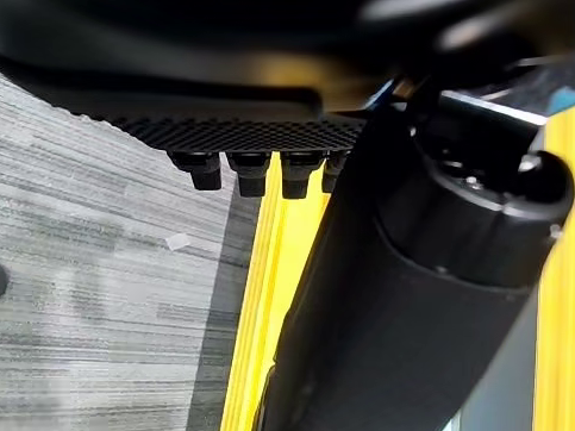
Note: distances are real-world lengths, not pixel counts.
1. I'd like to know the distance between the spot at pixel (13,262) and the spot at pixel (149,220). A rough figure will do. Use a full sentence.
The spot at pixel (13,262) and the spot at pixel (149,220) sit about 8 in from each other.
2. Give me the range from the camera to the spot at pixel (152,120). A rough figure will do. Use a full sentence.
The spot at pixel (152,120) is at a depth of 3 in.
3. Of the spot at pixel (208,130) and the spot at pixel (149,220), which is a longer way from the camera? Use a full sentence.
Seen from the camera, of the spot at pixel (208,130) and the spot at pixel (149,220) the further one is the spot at pixel (149,220).
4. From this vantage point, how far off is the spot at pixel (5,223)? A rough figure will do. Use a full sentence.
From where the picture was taken, the spot at pixel (5,223) is about 21 in away.
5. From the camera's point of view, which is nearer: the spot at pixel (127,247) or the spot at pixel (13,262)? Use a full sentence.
The nearer to the camera, of the spot at pixel (127,247) and the spot at pixel (13,262), is the spot at pixel (13,262).
